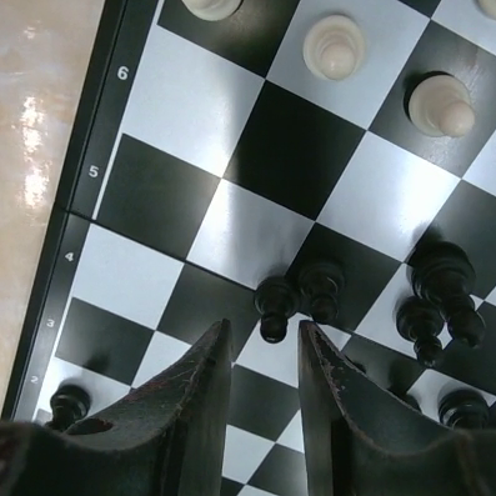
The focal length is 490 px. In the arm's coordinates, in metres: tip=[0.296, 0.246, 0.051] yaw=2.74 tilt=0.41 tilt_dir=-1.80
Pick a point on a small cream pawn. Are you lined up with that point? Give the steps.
Small cream pawn: pixel (440, 106)
Where the gripper would land: (265, 325)
Gap right in the image ≈ 0.041 m
Gap up in the image ≈ 0.066 m
Image right, in the arm's axes = (cos(yaw), sin(yaw)) = (cos(2.74), sin(2.74)) = (-0.920, 0.391)
Image up, in the arm's axes = (-sin(yaw), cos(yaw)) = (-0.391, -0.920)
Move = gap right × image right + gap up × image up = 0.041 × (-0.920, 0.391) + 0.066 × (-0.391, -0.920) = (-0.064, -0.045) m
Goal = tip + move = (0.296, 0.246) + (-0.064, -0.045) = (0.232, 0.201) m
Length of the move = √((-0.064)² + (-0.045)²) = 0.078 m
Lined up (within 0.02 m)? 0.078 ≥ 0.02, so no
